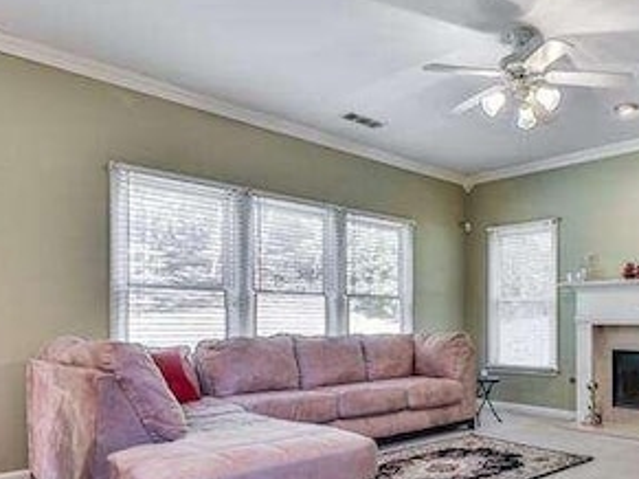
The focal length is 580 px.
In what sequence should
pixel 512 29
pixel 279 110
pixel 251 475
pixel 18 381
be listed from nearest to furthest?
pixel 251 475, pixel 512 29, pixel 18 381, pixel 279 110

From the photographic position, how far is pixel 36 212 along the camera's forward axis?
14.6 ft

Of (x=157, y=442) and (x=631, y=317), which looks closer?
(x=157, y=442)

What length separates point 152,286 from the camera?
4808 millimetres

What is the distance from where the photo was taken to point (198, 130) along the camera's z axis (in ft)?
17.0

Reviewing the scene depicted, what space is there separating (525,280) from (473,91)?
2.55 meters

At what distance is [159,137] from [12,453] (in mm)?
2416

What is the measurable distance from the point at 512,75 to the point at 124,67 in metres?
2.76

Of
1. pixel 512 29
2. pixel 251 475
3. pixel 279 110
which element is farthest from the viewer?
pixel 279 110

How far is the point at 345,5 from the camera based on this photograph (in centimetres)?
349

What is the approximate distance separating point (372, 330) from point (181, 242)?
2116 mm

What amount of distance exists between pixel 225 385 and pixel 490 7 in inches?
123

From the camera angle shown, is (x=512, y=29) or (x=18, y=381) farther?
(x=18, y=381)

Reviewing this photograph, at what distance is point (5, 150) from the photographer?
4382mm

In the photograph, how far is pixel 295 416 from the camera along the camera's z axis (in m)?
4.20

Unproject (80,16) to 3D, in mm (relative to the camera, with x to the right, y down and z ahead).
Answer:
(-1293, -1244, 4049)

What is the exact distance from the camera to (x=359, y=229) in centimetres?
605

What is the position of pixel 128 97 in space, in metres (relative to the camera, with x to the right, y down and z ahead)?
(-1.29, -0.98, 4.90)

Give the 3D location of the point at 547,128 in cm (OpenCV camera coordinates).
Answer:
(209, -100, 510)

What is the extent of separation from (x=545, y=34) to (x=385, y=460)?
3.04 metres

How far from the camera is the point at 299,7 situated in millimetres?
3596

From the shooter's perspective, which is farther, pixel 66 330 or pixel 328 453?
pixel 66 330

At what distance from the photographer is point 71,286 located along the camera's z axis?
14.7 ft
